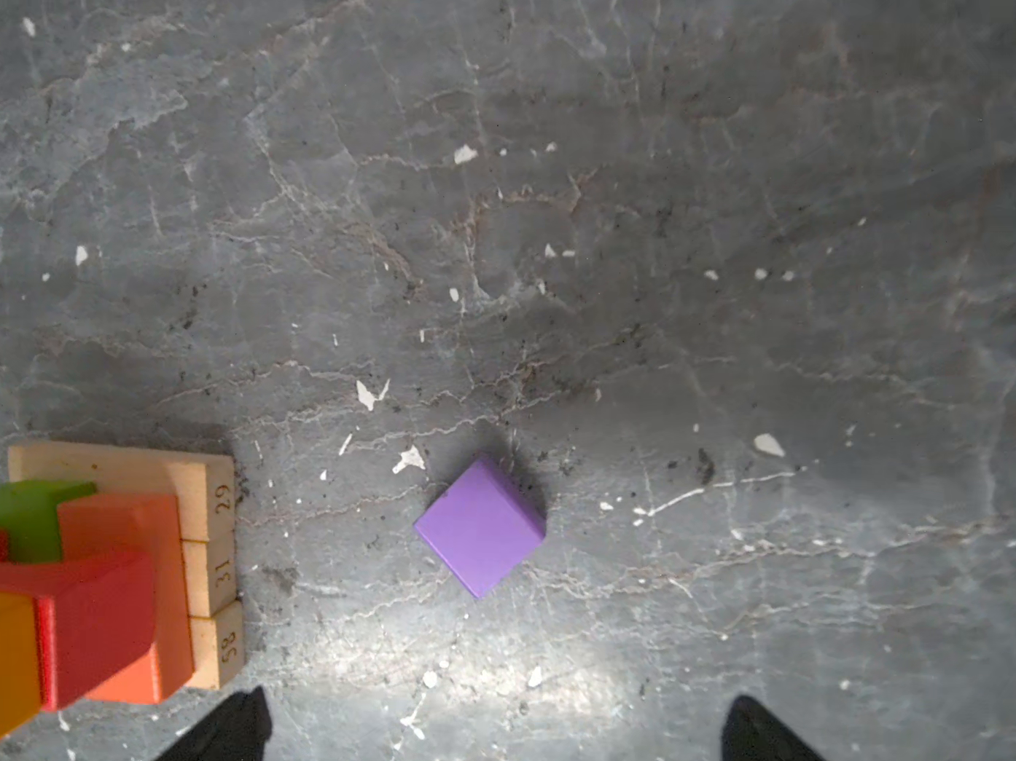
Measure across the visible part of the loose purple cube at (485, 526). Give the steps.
Real size ~ 3.0 cm
Opposite edges: (448, 487), (520, 562)
Size in the image = sqrt((520 - 448)**2 + (562 - 487)**2) = 104 px
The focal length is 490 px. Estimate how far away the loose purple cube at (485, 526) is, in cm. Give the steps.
Depth = focal length * real size / size in the image = 490 * 3.0 / 104 = 14.1 cm
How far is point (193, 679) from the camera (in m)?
0.167
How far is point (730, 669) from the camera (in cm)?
15.6
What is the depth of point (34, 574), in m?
0.126
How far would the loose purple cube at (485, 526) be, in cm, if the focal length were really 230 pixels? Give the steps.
Depth = focal length * real size / size in the image = 230 * 3.0 / 104 = 6.6 cm
